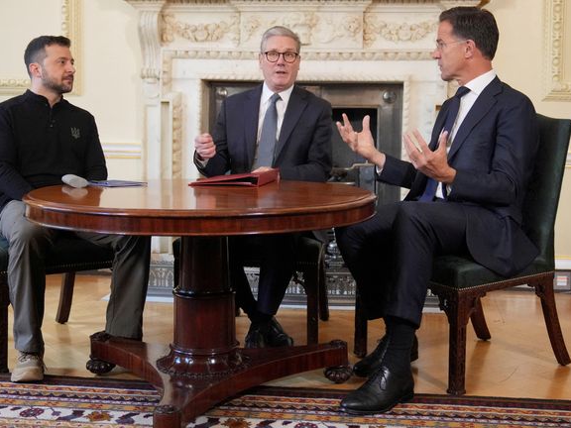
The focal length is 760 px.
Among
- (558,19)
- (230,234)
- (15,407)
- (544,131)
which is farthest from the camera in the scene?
(558,19)

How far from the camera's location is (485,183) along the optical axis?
7.57 ft

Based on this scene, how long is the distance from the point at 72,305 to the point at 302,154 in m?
1.39

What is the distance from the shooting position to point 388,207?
2.57 meters

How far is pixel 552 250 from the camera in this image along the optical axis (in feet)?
8.80

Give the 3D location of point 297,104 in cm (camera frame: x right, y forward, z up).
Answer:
(5, 299, 43)

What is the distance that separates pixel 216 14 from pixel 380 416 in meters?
2.65

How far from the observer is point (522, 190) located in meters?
2.46

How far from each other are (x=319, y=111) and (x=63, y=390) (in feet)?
4.70

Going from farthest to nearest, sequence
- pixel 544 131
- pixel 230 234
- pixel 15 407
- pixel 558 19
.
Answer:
pixel 558 19 > pixel 544 131 > pixel 15 407 > pixel 230 234

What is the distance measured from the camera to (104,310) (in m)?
3.48

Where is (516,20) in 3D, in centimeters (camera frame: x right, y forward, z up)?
(123, 405, 103)

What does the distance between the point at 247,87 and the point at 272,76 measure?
1323 millimetres

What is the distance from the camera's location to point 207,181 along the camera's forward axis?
2.32 meters

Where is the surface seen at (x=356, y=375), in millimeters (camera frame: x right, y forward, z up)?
(235, 2520, -539)

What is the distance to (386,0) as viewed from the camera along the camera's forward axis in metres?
4.00

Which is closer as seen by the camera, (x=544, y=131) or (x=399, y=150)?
(x=544, y=131)

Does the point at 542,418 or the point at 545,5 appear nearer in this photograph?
the point at 542,418

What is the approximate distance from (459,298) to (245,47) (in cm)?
223

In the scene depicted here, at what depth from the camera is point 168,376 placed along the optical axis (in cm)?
216

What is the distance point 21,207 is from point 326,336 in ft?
4.32

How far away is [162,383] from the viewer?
214 centimetres

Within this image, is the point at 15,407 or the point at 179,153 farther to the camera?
the point at 179,153
